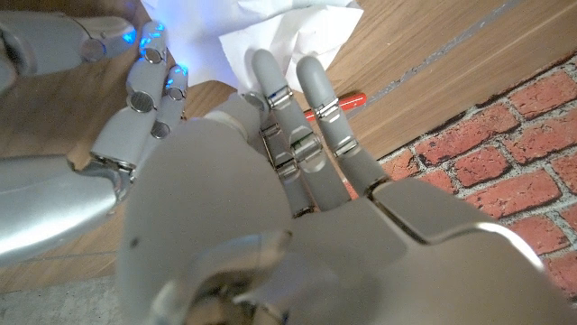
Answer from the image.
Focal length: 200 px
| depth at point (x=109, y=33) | 12.1 centimetres |
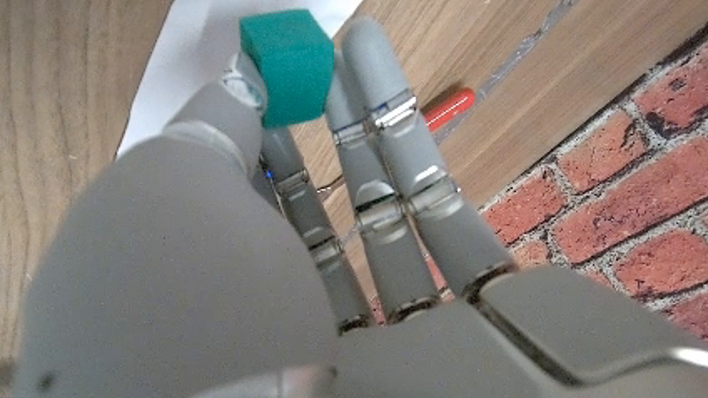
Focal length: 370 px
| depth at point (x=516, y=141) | 46.3 centimetres |
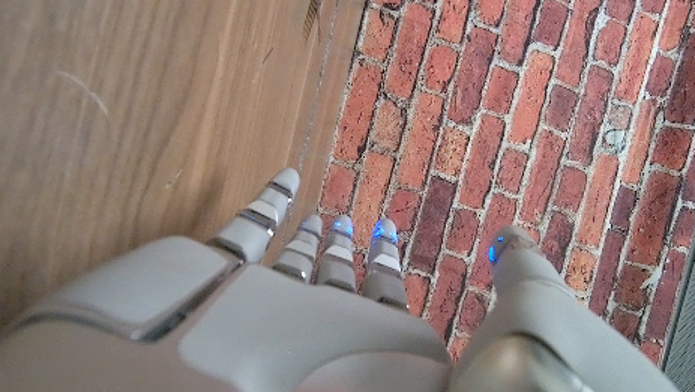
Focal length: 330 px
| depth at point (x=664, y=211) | 67.7 centimetres |
